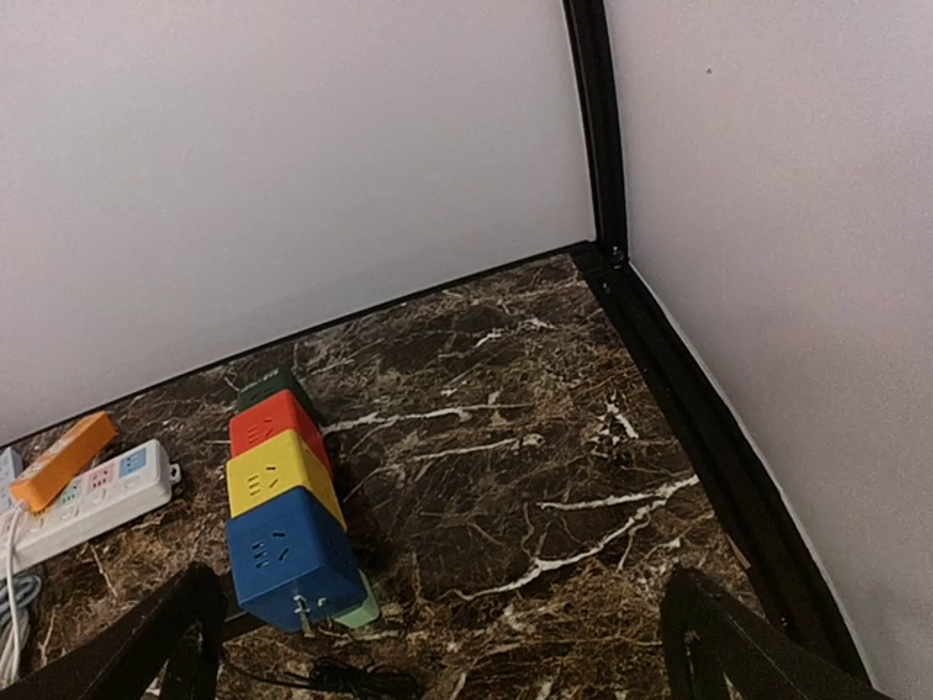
**Which side of the blue cube near (293,560), left or right from the camera's view, is farther from the white power strip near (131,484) for a hand to reach in?**
right

**From which side of the photo should a sideways-moving cover start so that the white power strip stays visible longer than the blue cube near (293,560), left or right?**
right

**Pulled directly away from the camera, would the blue cube near (293,560) lead the way ahead of the white power strip?**
no

